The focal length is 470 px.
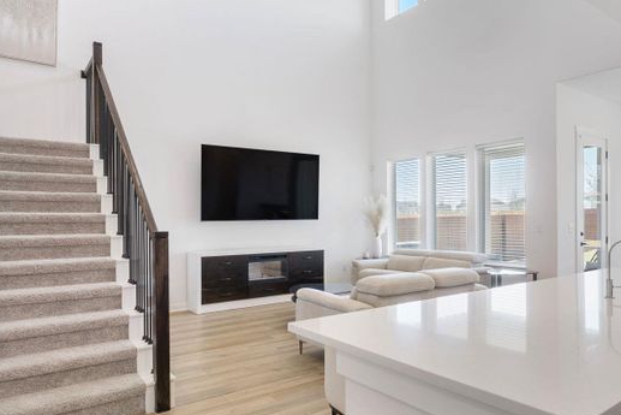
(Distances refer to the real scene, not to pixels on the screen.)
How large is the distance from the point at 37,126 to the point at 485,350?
620 centimetres

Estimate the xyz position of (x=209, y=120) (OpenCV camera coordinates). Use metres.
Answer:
(-1.34, -1.21, 7.05)

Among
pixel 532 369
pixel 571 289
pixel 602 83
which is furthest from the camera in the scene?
pixel 602 83

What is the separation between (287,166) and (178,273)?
2.21 meters

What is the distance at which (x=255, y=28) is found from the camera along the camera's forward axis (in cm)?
746

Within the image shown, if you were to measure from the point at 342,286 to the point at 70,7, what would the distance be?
4660mm

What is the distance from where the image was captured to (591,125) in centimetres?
564

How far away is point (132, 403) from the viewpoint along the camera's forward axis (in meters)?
3.05

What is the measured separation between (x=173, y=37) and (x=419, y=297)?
17.2 ft

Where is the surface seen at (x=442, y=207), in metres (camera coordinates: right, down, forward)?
(2.13, 0.01, 7.15)

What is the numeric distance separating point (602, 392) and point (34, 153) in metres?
5.33

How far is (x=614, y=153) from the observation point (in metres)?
5.90

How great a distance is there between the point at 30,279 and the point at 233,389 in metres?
1.56

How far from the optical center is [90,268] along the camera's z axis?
3.75 metres

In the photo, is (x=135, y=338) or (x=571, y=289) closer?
(x=571, y=289)

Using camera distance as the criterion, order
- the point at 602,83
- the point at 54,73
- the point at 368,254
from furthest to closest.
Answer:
the point at 368,254
the point at 54,73
the point at 602,83

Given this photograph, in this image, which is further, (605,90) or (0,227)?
(605,90)

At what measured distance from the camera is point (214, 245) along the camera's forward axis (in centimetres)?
699

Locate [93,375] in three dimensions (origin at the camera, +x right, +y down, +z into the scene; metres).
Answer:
(-1.29, 1.05, 3.15)

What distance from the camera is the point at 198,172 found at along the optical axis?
6936mm

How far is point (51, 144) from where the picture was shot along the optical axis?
198 inches

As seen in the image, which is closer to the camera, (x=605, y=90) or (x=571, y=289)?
(x=571, y=289)

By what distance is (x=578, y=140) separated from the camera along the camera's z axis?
541 cm
